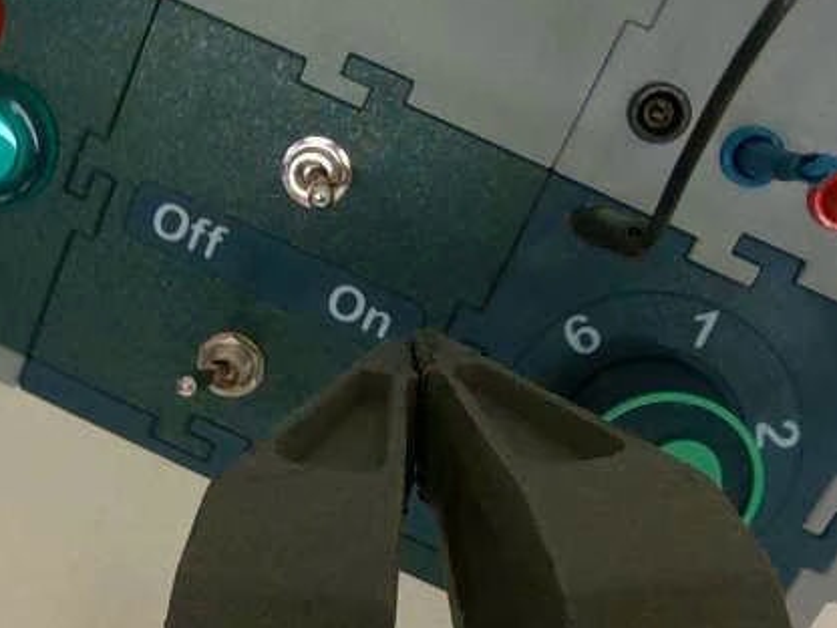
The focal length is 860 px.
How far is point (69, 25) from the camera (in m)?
0.204
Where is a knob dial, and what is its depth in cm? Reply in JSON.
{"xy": [693, 425], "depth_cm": 18.7}
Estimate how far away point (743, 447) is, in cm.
18.8
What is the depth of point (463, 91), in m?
0.198
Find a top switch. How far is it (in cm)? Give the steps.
Position in the image: (316, 172)
Endpoints: (315, 135), (315, 208)
Span in pixels = 208 - 135 = 73 px
True span ≈ 1.7 cm
Depth = focal length * true span / span in pixels = 860 * 1.7 / 73 = 20.0 cm
